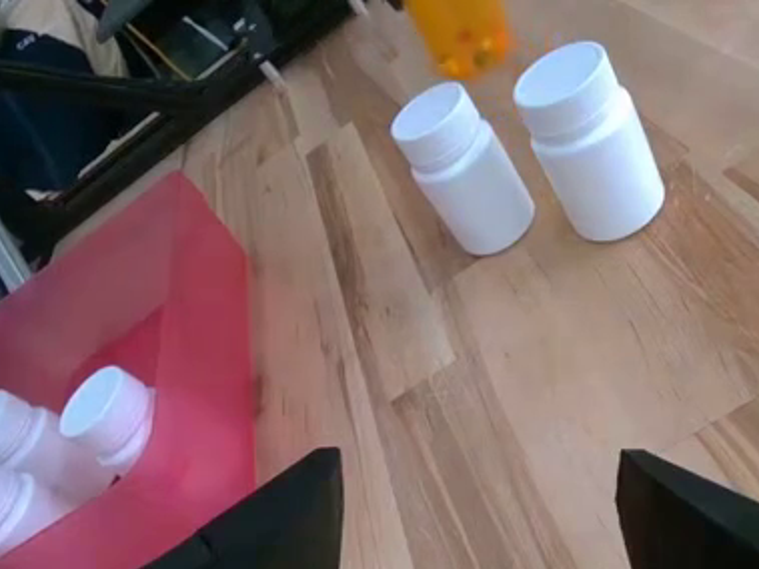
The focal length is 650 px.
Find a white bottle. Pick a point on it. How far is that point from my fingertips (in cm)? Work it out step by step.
Where the fingertips would meet: at (492, 471), depth ≈ 10.9 cm
White bottle: at (573, 101), depth ≈ 22.4 cm
Forward = object depth - fingertip depth = 22.4 - 10.9 = 11.5 cm
Right of the fingertips ≈ 4.0 cm
Down from the fingertips ≈ -10.9 cm
Total distance = √(forward² + right² + down²) = √(11.5² + 4.0² + (-10.9)²) = 16.3 cm
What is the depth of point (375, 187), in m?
0.407
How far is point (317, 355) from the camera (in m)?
0.334
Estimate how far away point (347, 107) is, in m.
0.505
